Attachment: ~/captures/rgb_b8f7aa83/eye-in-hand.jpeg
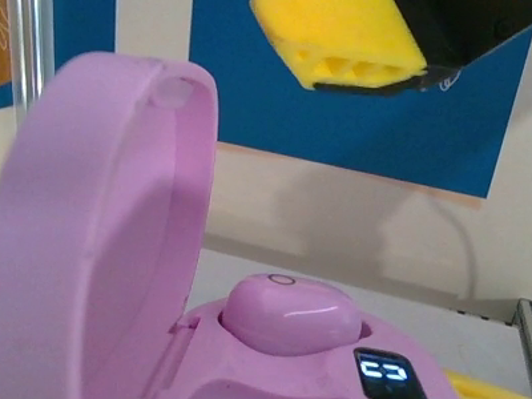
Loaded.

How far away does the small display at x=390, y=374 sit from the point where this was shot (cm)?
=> Roughly 6.9 cm from the viewpoint.
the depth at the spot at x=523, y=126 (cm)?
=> Looks like 60.4 cm.
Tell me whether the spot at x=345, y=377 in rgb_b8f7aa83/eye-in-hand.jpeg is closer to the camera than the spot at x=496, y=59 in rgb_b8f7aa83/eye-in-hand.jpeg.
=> yes
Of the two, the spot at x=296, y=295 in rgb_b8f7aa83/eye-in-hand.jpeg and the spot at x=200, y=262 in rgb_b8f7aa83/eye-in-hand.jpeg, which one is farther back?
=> I think the spot at x=200, y=262 in rgb_b8f7aa83/eye-in-hand.jpeg.
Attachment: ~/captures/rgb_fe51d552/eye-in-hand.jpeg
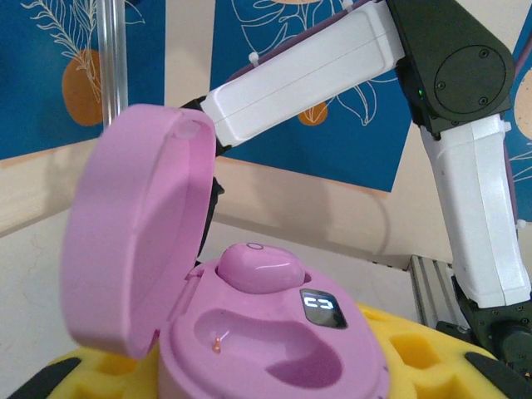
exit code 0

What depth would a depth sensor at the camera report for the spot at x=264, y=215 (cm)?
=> Looks like 77.0 cm.
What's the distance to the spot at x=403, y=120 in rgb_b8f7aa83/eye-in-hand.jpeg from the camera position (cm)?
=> Maybe 64.7 cm.
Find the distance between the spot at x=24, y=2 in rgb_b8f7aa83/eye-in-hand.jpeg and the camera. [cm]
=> Around 73.2 cm.
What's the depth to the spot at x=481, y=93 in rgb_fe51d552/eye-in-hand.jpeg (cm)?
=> Approximately 24.8 cm.
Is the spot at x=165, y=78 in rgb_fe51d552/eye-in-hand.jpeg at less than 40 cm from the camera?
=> no
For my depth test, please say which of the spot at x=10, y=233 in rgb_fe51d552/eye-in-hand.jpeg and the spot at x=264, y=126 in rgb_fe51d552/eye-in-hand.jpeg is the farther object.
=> It's the spot at x=10, y=233 in rgb_fe51d552/eye-in-hand.jpeg.
